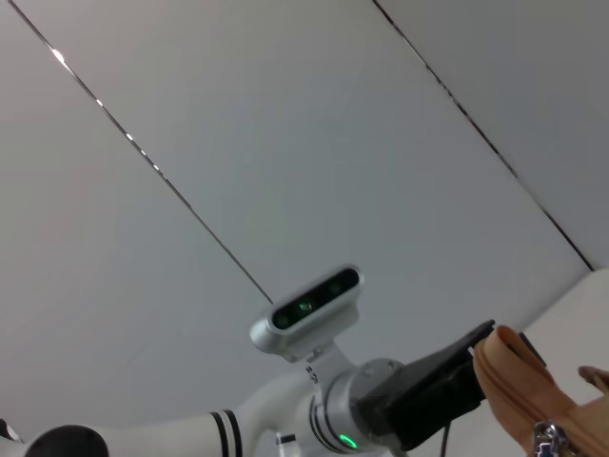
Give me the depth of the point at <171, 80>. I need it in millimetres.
approximately 838 mm

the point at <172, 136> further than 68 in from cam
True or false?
false

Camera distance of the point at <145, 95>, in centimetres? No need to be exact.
approximately 83 cm

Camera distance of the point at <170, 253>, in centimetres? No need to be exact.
approximately 84 cm

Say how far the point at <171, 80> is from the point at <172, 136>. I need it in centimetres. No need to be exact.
approximately 8 cm

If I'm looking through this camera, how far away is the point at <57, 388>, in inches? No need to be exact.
approximately 32 in

